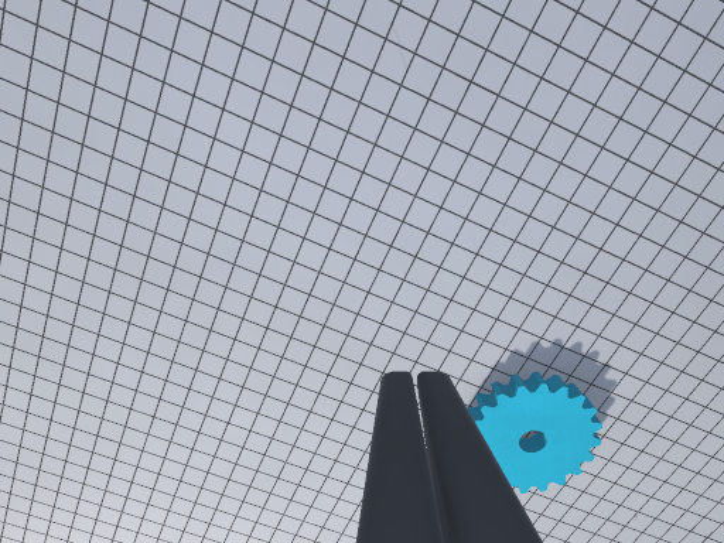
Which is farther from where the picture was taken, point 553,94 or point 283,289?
point 283,289

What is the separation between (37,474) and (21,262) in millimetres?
101

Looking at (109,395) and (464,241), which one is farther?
(109,395)

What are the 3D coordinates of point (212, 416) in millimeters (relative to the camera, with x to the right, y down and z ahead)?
(-62, 60, 178)

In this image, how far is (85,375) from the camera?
0.172 meters

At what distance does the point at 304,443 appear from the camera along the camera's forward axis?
18.3cm

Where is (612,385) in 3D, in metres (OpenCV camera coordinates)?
(0.100, 0.045, 0.172)

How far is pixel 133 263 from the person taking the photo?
15.5cm

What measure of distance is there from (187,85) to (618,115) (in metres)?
0.136

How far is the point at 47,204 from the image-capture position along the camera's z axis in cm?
14.8

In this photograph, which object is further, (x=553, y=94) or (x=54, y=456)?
(x=54, y=456)

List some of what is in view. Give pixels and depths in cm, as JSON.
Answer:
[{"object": "gear", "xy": [543, 413], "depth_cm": 16.7}]

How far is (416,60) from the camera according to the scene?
0.132m

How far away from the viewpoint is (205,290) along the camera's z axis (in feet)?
0.521

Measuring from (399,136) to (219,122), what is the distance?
0.190 feet

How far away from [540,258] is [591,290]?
0.024 meters

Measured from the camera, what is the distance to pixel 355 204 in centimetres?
14.7

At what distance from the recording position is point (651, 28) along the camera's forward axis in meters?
0.128
